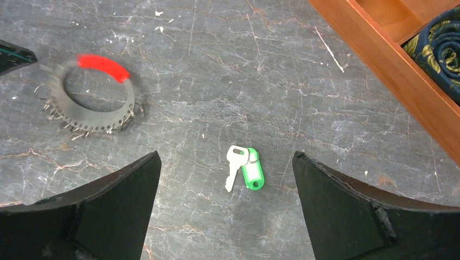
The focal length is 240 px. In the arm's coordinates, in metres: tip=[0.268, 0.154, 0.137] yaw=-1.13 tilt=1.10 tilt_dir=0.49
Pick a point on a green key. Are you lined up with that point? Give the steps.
Green key: at (253, 173)
Spot straight below the gripper: (237, 167)
Gap right in the image ~ 0.018 m
Gap up in the image ~ -0.006 m
Image right, in the arm's axes = (cos(yaw), sin(yaw)) = (cos(-1.13), sin(-1.13)) = (0.427, -0.904)
Image up, in the arm's axes = (-sin(yaw), cos(yaw)) = (0.904, 0.427)
Move = gap right * image right + gap up * image up = 0.018 * (0.427, -0.904) + (-0.006) * (0.904, 0.427) = (0.002, -0.019) m
New position = tip + move = (0.268, 0.154) + (0.002, -0.019) = (0.270, 0.135) m
Length of the move = sqrt(0.002**2 + (-0.019)**2) = 0.019 m
Lined up (within 0.02 m)? 0.019 < 0.02, so yes
